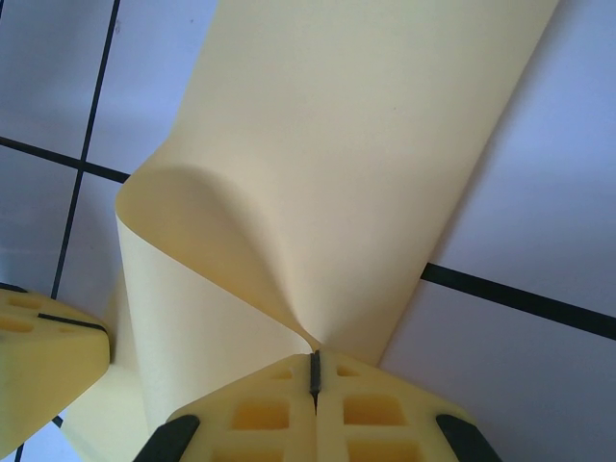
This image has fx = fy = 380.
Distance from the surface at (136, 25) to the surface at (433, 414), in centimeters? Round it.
My estimate is 16 centimeters.
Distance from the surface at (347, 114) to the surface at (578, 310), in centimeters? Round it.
My estimate is 7 centimeters.
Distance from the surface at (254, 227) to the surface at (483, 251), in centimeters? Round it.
My estimate is 6 centimeters.
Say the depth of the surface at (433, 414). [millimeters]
Approximately 63 millimeters.
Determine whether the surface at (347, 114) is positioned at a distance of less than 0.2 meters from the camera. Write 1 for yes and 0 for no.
1
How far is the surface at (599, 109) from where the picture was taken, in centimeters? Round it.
7 centimeters from the camera.
